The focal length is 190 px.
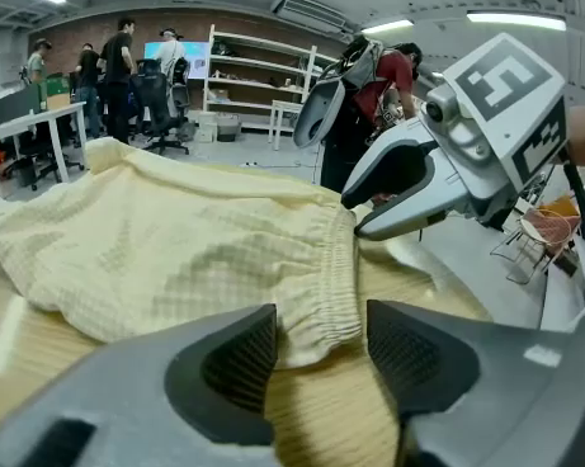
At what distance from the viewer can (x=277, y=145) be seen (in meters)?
3.062

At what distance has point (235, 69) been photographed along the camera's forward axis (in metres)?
3.186

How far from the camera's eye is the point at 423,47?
262.5 centimetres

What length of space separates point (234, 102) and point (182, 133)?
58.25 inches

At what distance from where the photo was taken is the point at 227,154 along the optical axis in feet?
8.453

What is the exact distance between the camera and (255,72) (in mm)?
3366

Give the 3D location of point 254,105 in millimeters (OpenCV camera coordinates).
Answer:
(-910, -2770, 3645)

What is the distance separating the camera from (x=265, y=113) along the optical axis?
4075 millimetres

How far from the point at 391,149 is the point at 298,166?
8.390ft

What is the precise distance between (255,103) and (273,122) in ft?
3.392

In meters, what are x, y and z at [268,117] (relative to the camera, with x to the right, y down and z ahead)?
(-0.649, -2.793, 4.130)

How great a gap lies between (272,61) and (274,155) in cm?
273.0

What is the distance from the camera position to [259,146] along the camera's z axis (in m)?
3.087

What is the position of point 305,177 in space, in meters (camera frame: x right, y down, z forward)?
(0.151, -0.706, 2.303)

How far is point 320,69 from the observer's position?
11.275 ft

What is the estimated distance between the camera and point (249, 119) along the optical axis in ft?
13.039
